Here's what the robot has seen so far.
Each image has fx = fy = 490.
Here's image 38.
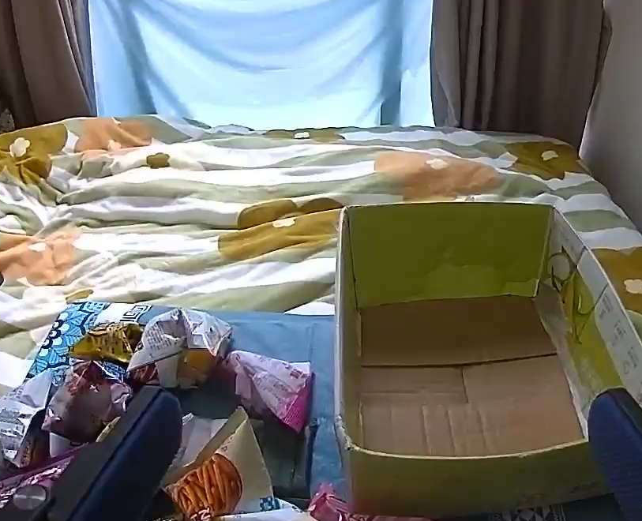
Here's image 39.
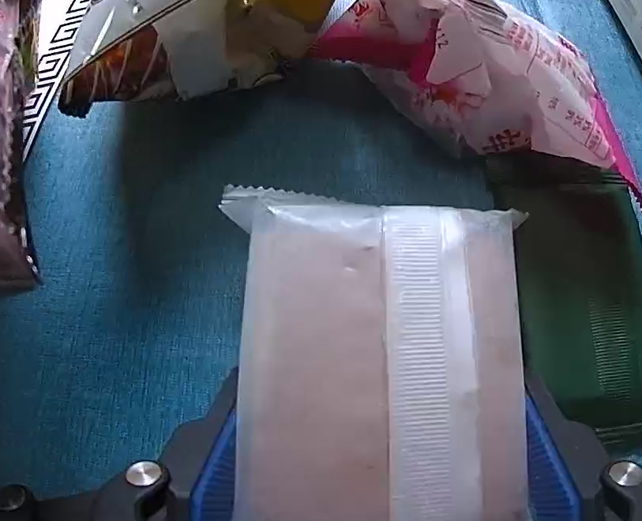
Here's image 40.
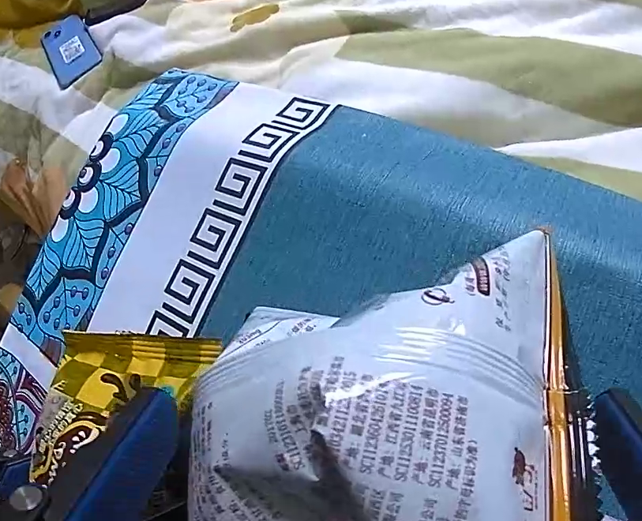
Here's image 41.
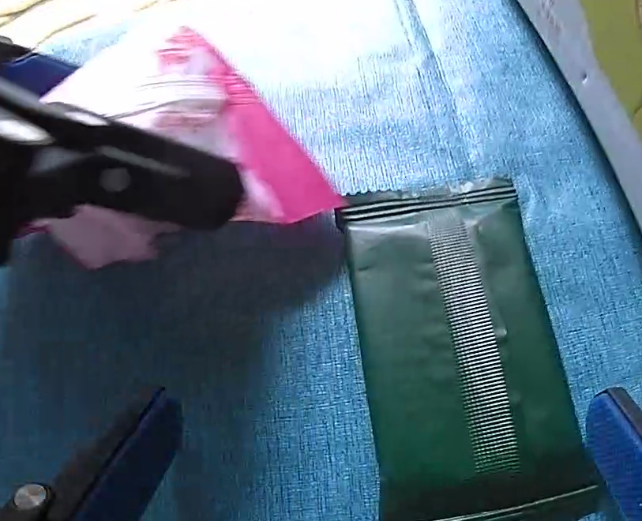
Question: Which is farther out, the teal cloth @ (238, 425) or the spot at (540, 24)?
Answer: Comparing the spot at (540, 24) and the teal cloth @ (238, 425), the more distant object is the spot at (540, 24).

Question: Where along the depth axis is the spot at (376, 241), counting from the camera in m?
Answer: In camera coordinates, the spot at (376, 241) has a depth of 0.13m.

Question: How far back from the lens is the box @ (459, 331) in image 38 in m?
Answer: The box @ (459, 331) in image 38 sits 0.49m from the camera.

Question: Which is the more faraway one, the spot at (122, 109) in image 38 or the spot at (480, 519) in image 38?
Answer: Ranking the spot at (122, 109) in image 38 and the spot at (480, 519) in image 38 by depth, the farther comes out as the spot at (122, 109) in image 38.

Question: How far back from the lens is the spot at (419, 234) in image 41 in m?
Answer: In camera coordinates, the spot at (419, 234) in image 41 has a depth of 0.13m.

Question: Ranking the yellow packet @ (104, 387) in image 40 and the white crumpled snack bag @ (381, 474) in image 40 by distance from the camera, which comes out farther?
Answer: From the camera's viewpoint, the farther of the yellow packet @ (104, 387) in image 40 and the white crumpled snack bag @ (381, 474) in image 40 is the yellow packet.

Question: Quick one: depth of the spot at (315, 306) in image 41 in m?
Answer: The depth of the spot at (315, 306) in image 41 is 0.12m.

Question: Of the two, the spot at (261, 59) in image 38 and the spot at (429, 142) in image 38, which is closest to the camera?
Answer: In the comparison between the spot at (261, 59) in image 38 and the spot at (429, 142) in image 38, the closer to the camera is the spot at (429, 142) in image 38.

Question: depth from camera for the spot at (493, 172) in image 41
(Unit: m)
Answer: In camera coordinates, the spot at (493, 172) in image 41 has a depth of 0.13m.

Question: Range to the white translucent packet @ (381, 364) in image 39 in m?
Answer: The white translucent packet @ (381, 364) in image 39 has a depth from the camera of 0.09m.

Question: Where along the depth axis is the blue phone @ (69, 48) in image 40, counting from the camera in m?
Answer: From the lens, the blue phone @ (69, 48) in image 40 is about 0.58m away.

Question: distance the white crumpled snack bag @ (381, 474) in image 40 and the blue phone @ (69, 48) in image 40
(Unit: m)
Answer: The 3D distance between the white crumpled snack bag @ (381, 474) in image 40 and the blue phone @ (69, 48) in image 40 comes to 0.72m.

